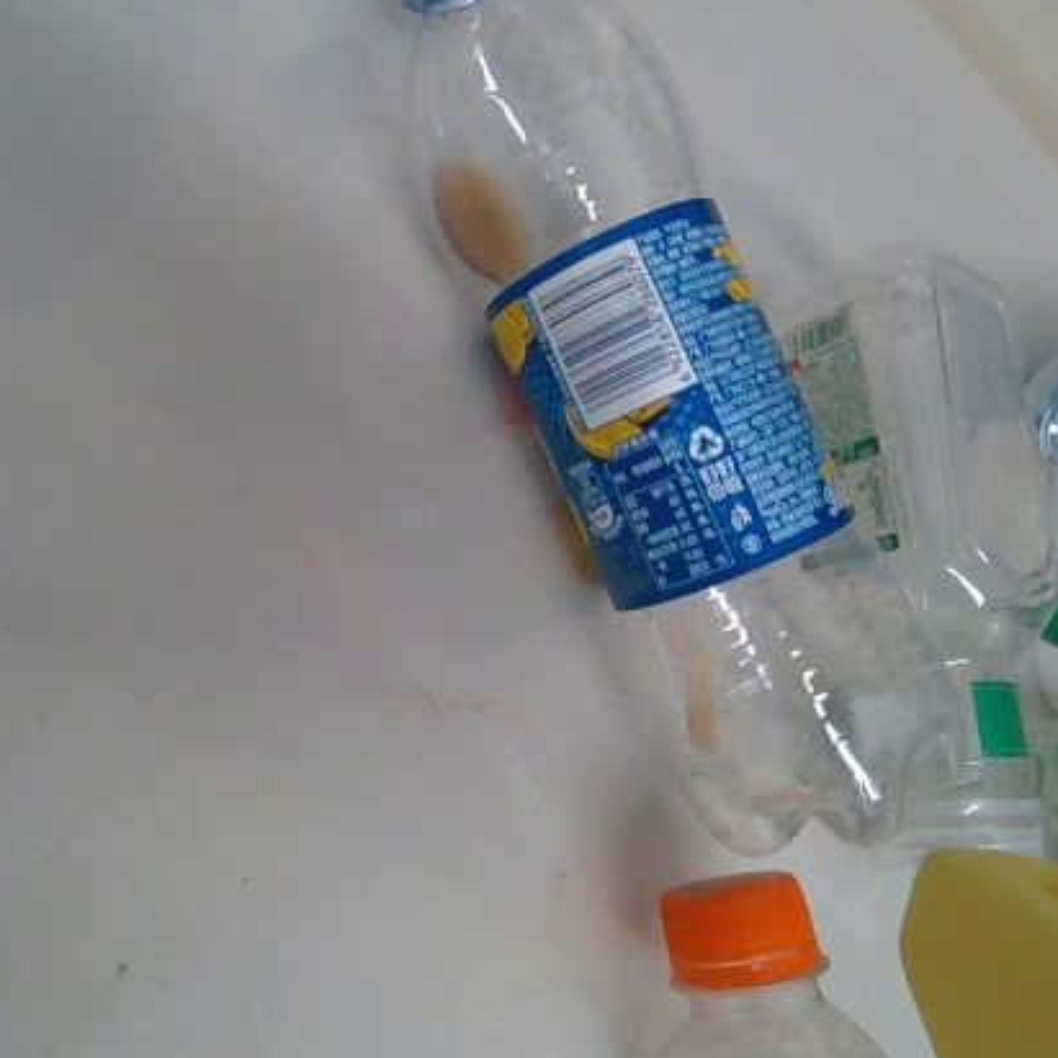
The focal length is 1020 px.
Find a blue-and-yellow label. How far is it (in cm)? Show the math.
Position in the image: (634, 341)
Opposite edges: (590, 239), (741, 572)
Size in the image = sqrt((741 - 590)**2 + (572 - 239)**2) = 366 px
True size ~ 7.5 cm
Depth = focal length * true size / size in the image = 1020 * 7.5 / 366 = 20.9 cm
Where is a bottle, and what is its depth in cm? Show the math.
Position in the image: (567, 204)
Opposite edges: (533, 421), (763, 316)
Size in the image = sqrt((763 - 533)**2 + (421 - 316)**2) = 253 px
True size ~ 5.3 cm
Depth = focal length * true size / size in the image = 1020 * 5.3 / 253 = 21.4 cm
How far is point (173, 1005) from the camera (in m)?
0.175
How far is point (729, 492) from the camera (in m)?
0.206
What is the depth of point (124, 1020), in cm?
17.1
